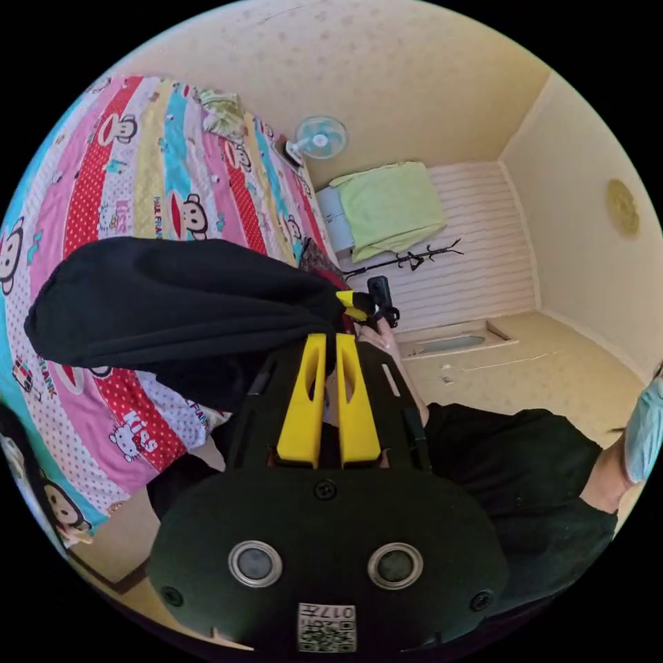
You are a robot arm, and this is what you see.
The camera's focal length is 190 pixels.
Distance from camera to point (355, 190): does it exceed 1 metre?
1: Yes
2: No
1
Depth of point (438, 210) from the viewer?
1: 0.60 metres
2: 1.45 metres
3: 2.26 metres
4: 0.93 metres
2
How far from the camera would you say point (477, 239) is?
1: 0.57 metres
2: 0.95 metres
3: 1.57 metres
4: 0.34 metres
3
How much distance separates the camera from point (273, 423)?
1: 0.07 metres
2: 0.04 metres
1
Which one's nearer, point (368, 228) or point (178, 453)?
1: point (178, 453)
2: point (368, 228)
1
